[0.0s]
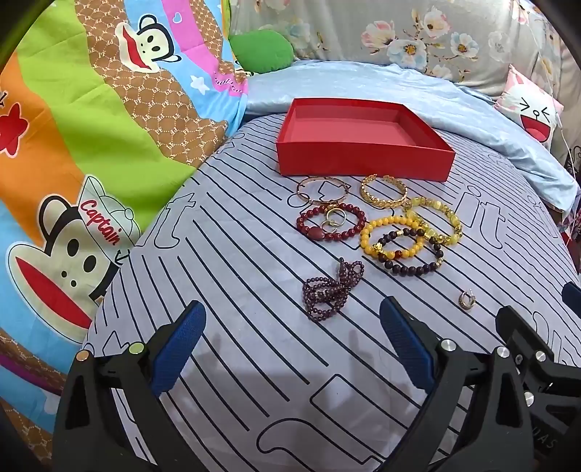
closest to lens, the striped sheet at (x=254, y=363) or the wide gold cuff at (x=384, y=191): striped sheet
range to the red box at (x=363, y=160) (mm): 259
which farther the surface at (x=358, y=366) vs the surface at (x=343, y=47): surface at (x=343, y=47)
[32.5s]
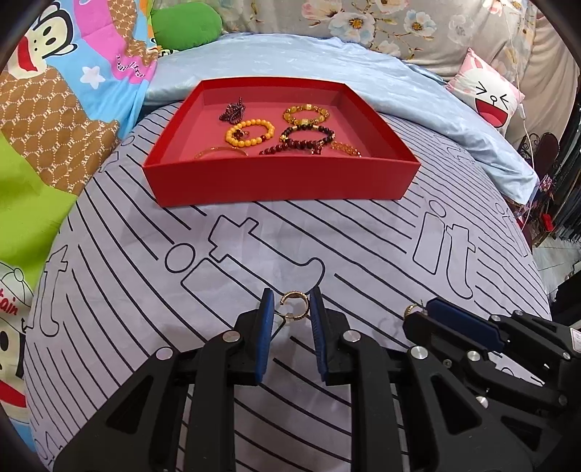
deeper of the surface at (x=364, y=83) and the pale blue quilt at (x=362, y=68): pale blue quilt at (x=362, y=68)
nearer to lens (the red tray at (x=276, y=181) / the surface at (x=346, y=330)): surface at (x=346, y=330)
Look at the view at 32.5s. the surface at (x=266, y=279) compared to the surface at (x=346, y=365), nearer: surface at (x=346, y=365)
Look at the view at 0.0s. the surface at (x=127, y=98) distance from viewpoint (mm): 256
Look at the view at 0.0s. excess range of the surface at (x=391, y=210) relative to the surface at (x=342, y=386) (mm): 109
